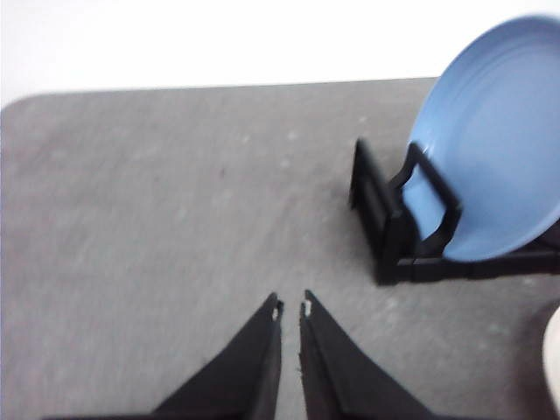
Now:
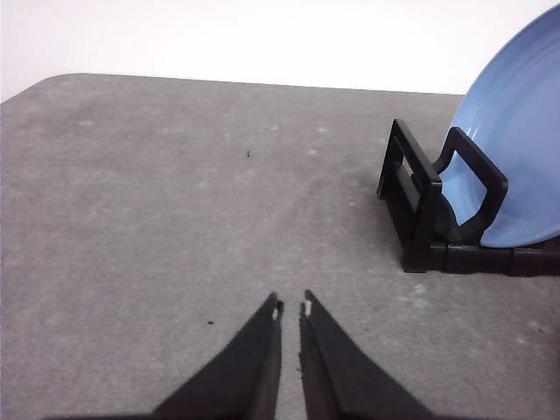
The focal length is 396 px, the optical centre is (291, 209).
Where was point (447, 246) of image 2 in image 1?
[413, 262]
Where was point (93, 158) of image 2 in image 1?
[70, 196]
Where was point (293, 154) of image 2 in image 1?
[266, 168]
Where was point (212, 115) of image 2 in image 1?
[182, 130]
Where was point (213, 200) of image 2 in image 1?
[194, 230]
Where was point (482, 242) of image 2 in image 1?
[444, 256]
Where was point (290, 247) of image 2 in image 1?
[271, 273]
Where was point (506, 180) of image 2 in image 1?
[461, 201]
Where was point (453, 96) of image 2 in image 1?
[418, 81]
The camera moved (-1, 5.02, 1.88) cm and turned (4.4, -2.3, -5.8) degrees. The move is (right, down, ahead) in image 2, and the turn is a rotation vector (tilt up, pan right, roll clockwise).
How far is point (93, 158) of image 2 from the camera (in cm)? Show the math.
Match in image 1: (70, 196)
Lens distortion: small
Corrected for the turn = (70, 196) rotated by (-4.4, 2.3, 5.8) degrees = (92, 205)
Disparity in y = 205 - 158 = 47 px
Pixels from centre = 205 - 209 = -4 px
Depth = (focal length · move down - pixels from centre · move ahead) / disparity = (396 · 5.02 - (-4) · 1.88) / 47 = (1987.92 - (-7.52)) / 47 = 1995.44 / 47 = 42.5 cm
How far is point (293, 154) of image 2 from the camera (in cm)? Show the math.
Match in image 1: (266, 168)
Lens distortion: small
Corrected for the turn = (266, 168) rotated by (-4.4, 2.3, 5.8) degrees = (285, 197)
Disparity in y = 197 - 154 = 43 px
Pixels from centre = 197 - 209 = -12 px
Depth = (focal length · move down - pixels from centre · move ahead) / disparity = (396 · 5.02 - (-12) · 1.88) / 43 = (1987.92 - (-22.56)) / 43 = 2010.48 / 43 = 46.8 cm
